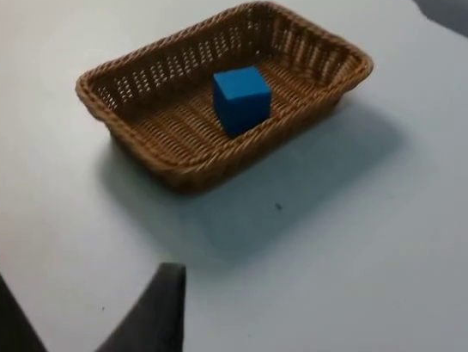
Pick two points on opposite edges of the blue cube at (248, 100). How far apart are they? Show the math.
Real size ≈ 6.7 cm
Edge pixels: (213, 107), (271, 96)
Size in pixels = √((271 − 213)² + (107 − 96)²) = 59 px
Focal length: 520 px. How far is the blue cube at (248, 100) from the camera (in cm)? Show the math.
Distance from the camera = focal length × real size ÷ size in pixels = 520 × 6.7 ÷ 59 = 59.1 cm
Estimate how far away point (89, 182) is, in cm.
53.9
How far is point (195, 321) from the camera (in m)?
0.43
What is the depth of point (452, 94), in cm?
65.1
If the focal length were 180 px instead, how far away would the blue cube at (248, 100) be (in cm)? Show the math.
Distance from the camera = focal length × real size ÷ size in pixels = 180 × 6.7 ÷ 59 = 20.4 cm
